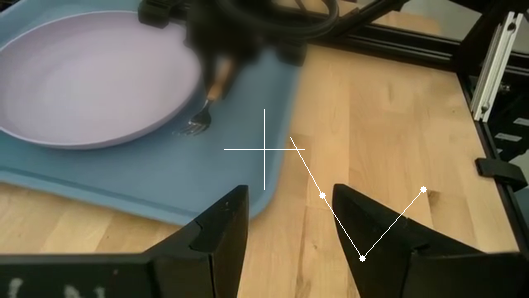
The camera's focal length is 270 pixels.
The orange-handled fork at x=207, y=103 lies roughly 24.4 centimeters from the fingertips.
